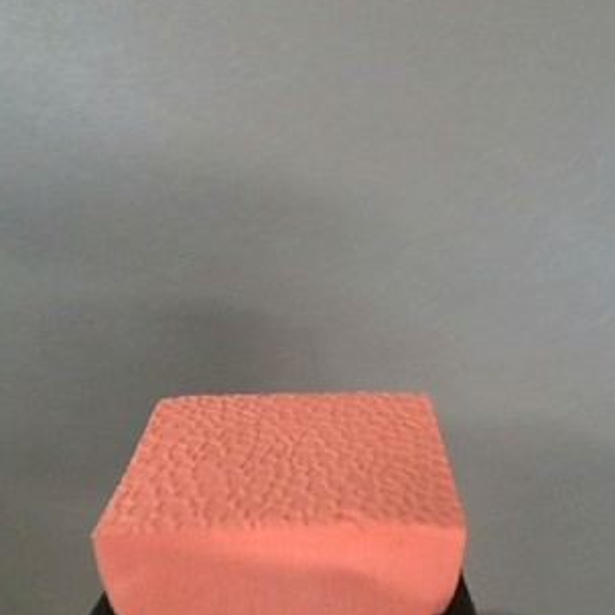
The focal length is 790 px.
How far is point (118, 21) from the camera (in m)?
0.257
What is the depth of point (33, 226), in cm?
26.1
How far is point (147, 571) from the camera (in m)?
0.129
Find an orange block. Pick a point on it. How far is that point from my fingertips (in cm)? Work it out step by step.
Where the fingertips would meet: pixel (294, 571), depth: about 16.4 cm
Orange block: pixel (281, 536), depth: about 12.8 cm
Forward = object depth - fingertip depth = 12.8 - 16.4 = -3.6 cm
Right of the fingertips: about 0.0 cm
Down from the fingertips: about -1.9 cm
Total distance = sqrt(forward^2 + right^2 + down^2) = sqrt((-3.6)^2 + 0.0^2 + (-1.9)^2) = 4.1 cm
